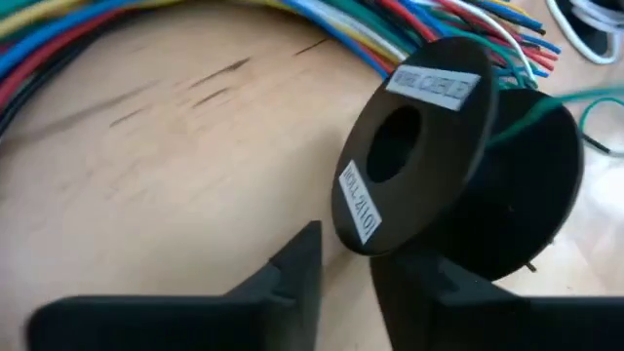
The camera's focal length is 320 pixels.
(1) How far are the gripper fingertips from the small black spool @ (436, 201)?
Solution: About 50 millimetres.
